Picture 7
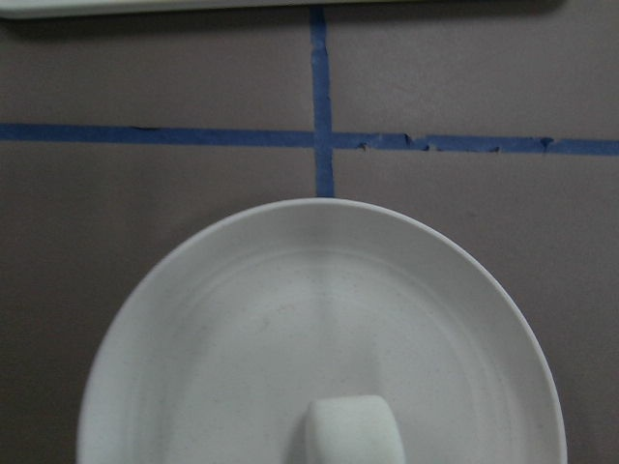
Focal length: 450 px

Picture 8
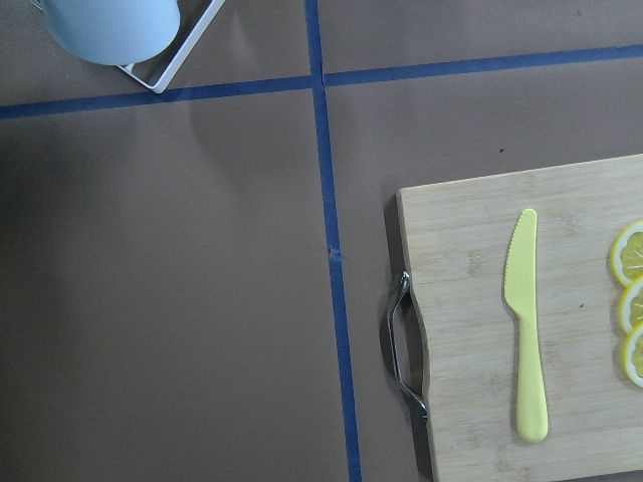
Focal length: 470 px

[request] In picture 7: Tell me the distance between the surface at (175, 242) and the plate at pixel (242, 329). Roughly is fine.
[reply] Best guess: 6 centimeters.
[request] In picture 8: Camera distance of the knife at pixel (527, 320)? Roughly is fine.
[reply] 35 centimeters or so.
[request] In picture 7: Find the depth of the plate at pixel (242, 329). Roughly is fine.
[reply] Approximately 22 centimeters.
